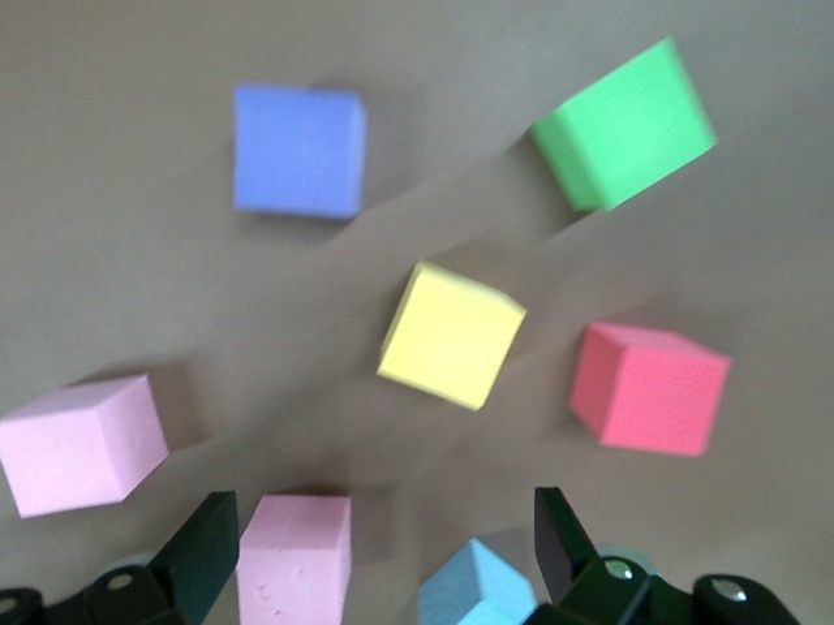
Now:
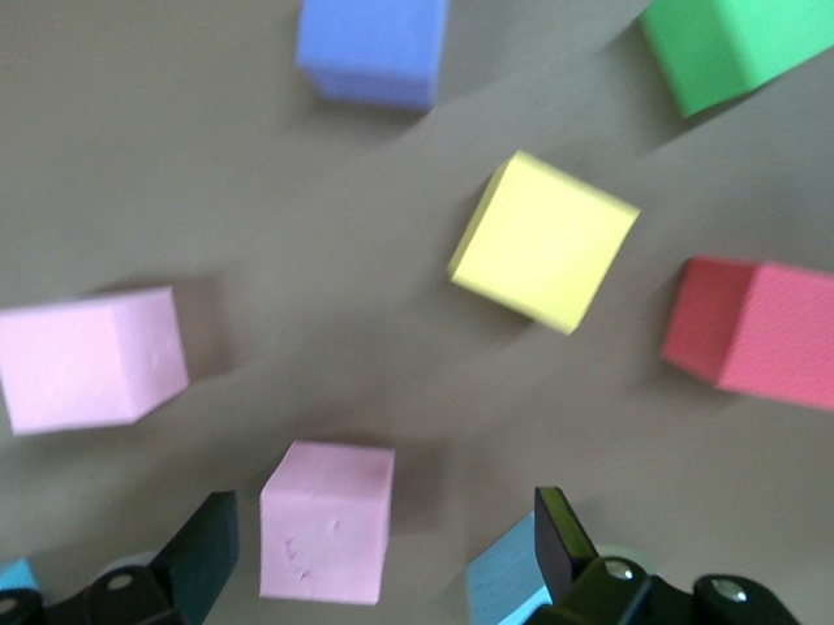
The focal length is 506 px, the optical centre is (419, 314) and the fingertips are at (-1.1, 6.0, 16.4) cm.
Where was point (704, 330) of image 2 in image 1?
[594, 392]
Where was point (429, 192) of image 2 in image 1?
[361, 284]
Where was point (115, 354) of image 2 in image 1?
[102, 448]
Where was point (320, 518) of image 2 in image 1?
[286, 567]
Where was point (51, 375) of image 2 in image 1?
[49, 469]
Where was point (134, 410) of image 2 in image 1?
[123, 489]
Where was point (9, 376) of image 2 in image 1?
[14, 473]
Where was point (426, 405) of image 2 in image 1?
[374, 458]
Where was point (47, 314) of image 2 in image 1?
[42, 419]
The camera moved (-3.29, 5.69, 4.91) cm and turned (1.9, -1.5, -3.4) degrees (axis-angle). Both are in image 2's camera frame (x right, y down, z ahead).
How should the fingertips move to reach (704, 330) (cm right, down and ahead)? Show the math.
In image 1: (594, 392)
Lens distortion: small
Without the rotation = (594, 392) rotated by (-1.9, 1.5, 3.4) degrees = (605, 421)
Parallax in x = 605 − 704 = -99 px
Pixels from centre = 605 − 419 = 186 px
Depth = (focal length × move right − pixels from centre × move ahead) / parallax = (506 × (-3.29) − 186 × 4.91) / (-99) = (-1664.74 − 913.26) / (-99) = -2578 / (-99) = 26.0 cm
Right of the camera ≈ 14.8 cm
Down from the camera ≈ 0.8 cm
From the fingertips = (right, down, depth) − fingertips = (14.8, 0.8, 26.0) − (-1.1, 6.0, 16.4) = (15.9, -5.2, 9.6) cm
Between the fingers? no
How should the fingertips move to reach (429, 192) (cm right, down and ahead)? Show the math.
In image 1: (361, 284)
Lens distortion: small
Without the rotation = (361, 284) rotated by (-1.9, 1.5, 3.4) degrees = (376, 298)
Parallax in y = 298 − 192 = 106 px
Pixels from centre = 298 − 314 = -16 px
Depth = (focal length × move down − pixels from centre × move ahead) / parallax = (506 × 5.69 − (-16) × 4.91) / 106 = (2879.14 − (-78.56)) / 106 = 2957.7 / 106 = 27.9 cm
Right of the camera = (x − centre x) × depth / focal length = (429 − 419) × 27.9 / 506 = 0.6 cm
Down from the camera = (y − centre y) × depth / focal length = (192 − 314) × 27.9 / 506 = -6.7 cm
From the fingertips = (right, down, depth) − fingertips = (0.6, -6.7, 27.9) − (-1.1, 6.0, 16.4) = (1.7, -12.7, 11.5) cm
Between the fingers? no
